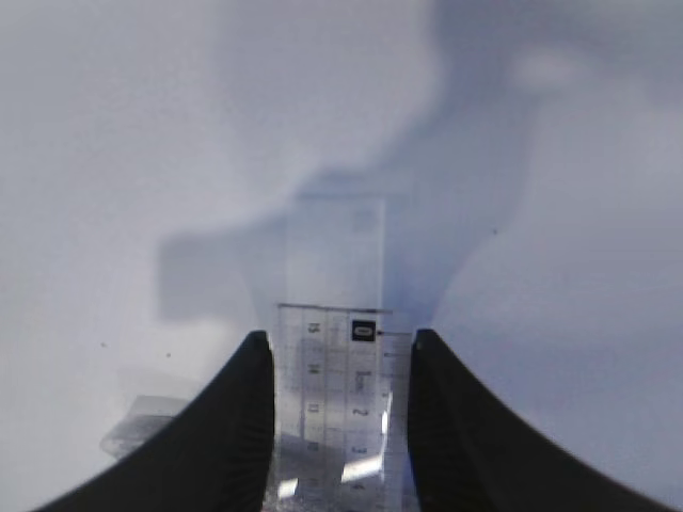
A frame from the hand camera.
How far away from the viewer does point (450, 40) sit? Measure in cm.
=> 11.9 cm
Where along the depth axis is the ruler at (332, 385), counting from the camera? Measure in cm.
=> 12.7 cm
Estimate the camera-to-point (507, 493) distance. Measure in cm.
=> 6.2 cm
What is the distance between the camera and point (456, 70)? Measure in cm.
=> 12.1 cm
